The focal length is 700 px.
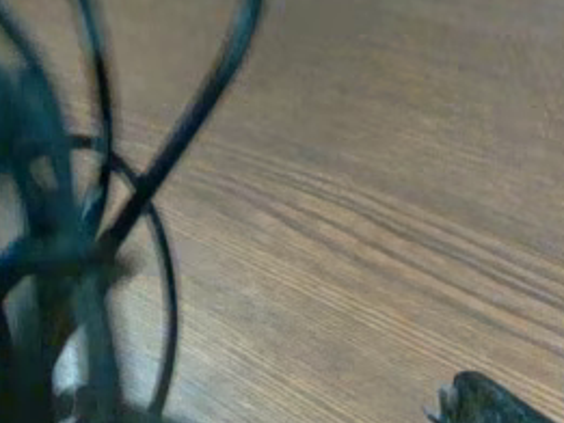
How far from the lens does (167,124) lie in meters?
0.432

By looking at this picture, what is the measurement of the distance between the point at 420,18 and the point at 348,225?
0.123 metres

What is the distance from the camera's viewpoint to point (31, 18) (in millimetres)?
513

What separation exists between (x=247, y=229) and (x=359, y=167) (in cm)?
7.0

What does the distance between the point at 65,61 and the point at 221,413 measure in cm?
27.1

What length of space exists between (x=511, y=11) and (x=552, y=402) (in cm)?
19.2

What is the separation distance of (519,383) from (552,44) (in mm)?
165

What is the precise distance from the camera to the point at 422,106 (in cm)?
37.3

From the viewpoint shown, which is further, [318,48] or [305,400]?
[318,48]

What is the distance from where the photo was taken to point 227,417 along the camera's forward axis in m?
0.363

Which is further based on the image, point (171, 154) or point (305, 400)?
point (171, 154)

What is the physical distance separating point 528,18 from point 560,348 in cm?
16.4

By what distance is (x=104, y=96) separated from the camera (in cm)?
45.8

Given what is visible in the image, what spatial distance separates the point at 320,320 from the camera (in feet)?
1.179

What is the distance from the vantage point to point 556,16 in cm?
36.1

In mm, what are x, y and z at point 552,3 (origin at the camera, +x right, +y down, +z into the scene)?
(137, -107, 363)

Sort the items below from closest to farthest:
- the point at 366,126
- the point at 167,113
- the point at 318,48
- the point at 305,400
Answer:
1. the point at 305,400
2. the point at 366,126
3. the point at 318,48
4. the point at 167,113

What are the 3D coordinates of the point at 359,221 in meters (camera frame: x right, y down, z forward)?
(0.039, 0.004, 0.367)

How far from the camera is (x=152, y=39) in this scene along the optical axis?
0.458 meters

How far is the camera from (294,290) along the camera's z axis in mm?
370

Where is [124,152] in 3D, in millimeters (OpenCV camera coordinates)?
(-101, -38, 440)

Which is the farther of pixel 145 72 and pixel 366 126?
pixel 145 72

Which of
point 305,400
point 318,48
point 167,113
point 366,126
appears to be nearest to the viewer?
point 305,400
